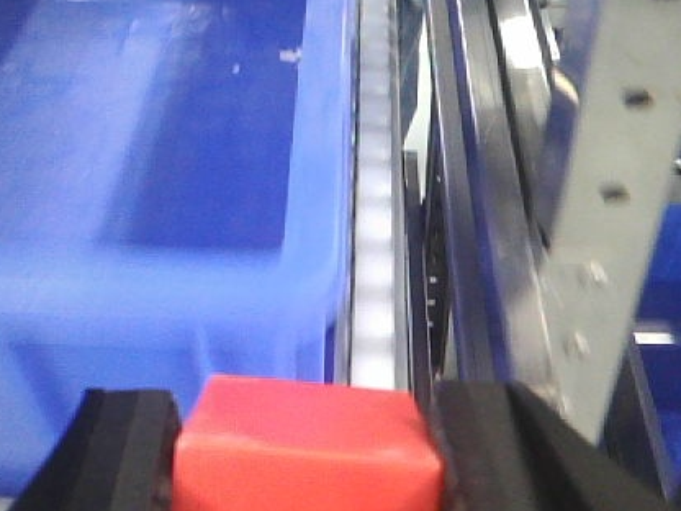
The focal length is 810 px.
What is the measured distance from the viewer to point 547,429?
0.315 feet

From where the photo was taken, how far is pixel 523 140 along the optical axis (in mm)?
513

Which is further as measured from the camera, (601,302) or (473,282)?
(473,282)

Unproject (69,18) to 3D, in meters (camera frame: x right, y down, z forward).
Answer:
(-0.220, -0.192, 0.642)

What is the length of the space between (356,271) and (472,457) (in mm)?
378

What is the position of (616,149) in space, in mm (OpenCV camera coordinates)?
(124, -48, 371)

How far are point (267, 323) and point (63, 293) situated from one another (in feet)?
0.195

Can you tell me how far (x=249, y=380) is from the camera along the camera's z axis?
0.116 meters

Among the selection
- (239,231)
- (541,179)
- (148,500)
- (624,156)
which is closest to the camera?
(148,500)

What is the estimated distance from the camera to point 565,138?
1.256ft

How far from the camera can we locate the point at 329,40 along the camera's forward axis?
317 mm

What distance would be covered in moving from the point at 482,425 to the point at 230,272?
0.143 meters

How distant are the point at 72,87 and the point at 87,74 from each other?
18 mm

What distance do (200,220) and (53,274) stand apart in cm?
25.6

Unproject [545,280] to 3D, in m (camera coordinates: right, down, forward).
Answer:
(0.105, 0.013, 0.423)

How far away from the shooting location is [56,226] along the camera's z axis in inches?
19.04

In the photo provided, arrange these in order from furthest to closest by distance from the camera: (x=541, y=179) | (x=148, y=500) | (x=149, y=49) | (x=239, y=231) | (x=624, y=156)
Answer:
(x=149, y=49)
(x=239, y=231)
(x=541, y=179)
(x=624, y=156)
(x=148, y=500)

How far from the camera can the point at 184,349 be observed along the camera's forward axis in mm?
270

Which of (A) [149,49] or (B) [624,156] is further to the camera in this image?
(A) [149,49]

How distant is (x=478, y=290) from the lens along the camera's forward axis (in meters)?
0.485

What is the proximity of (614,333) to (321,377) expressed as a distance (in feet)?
0.748

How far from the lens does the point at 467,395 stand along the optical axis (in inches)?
4.27

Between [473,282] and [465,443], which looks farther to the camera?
[473,282]
